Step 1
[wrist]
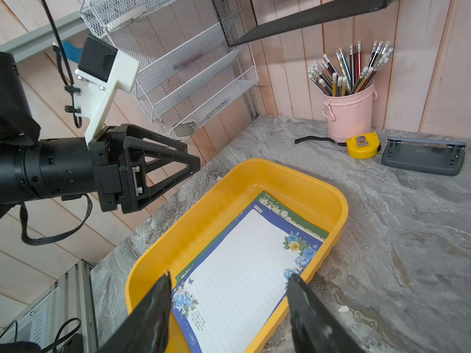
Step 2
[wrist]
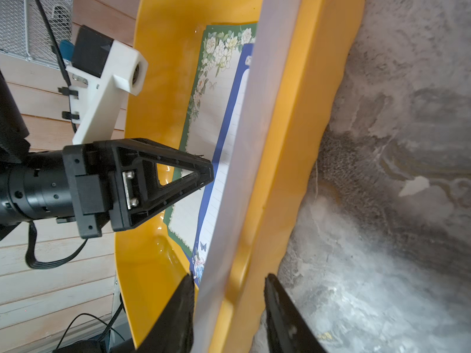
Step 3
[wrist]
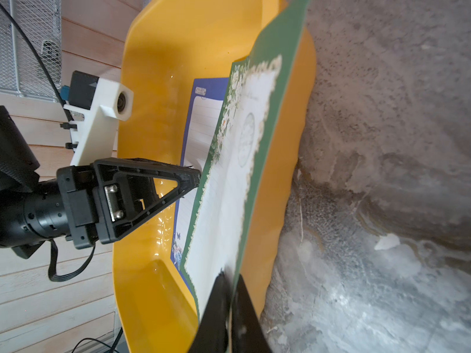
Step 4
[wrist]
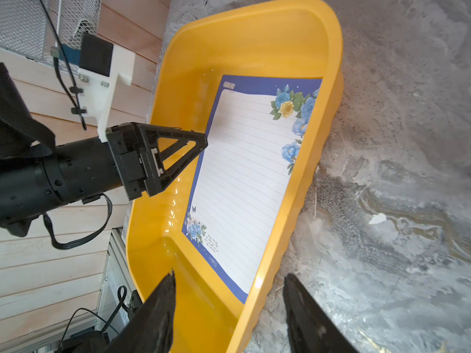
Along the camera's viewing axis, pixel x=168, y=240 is 35.1 centimeters out.
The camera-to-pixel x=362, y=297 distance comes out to 16.8 centimeters.
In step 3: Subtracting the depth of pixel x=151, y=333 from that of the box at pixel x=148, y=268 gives 6.9 centimeters.
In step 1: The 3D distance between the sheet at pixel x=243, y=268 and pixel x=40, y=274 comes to 54.6 centimeters.
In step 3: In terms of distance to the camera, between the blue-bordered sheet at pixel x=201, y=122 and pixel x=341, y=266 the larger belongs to the blue-bordered sheet at pixel x=201, y=122.
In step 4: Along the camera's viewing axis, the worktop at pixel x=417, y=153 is 15.1 centimeters out.
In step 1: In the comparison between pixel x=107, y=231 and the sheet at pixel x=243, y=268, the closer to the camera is the sheet at pixel x=243, y=268.
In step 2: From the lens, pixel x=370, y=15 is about 11.6 centimeters away.
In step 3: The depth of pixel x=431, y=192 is 9.7 centimeters.
